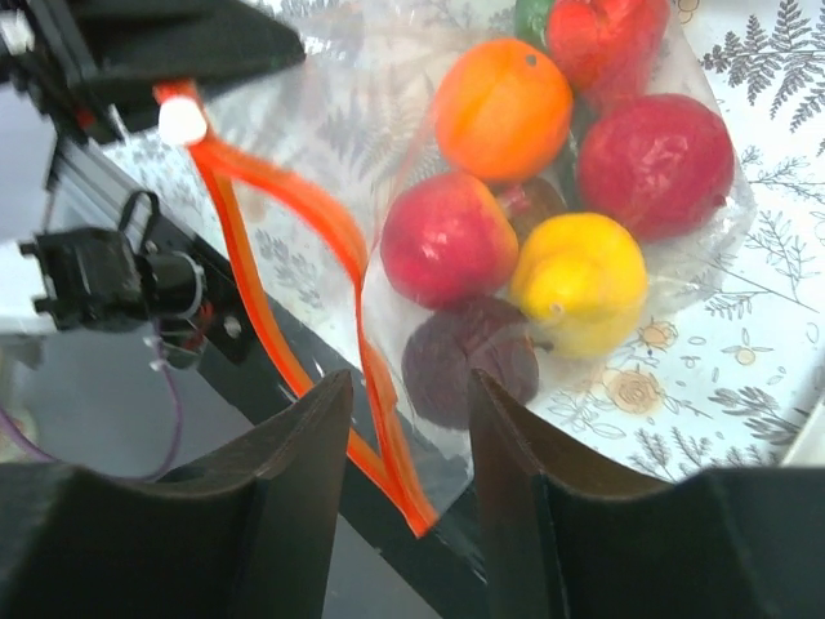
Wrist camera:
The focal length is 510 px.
> Reading the photo as a north-up map, which of the yellow lemon or the red fruit at (658, 160) would you reach first when walking in from its northern edge?
1: the yellow lemon 2: the red fruit
2
> If the yellow lemon were pushed to the right in the image, would it end up nearer the photo's centre?
1: no 2: yes
1
> Is the yellow lemon closer to the left or right edge of the photo?
1: right 2: left
1
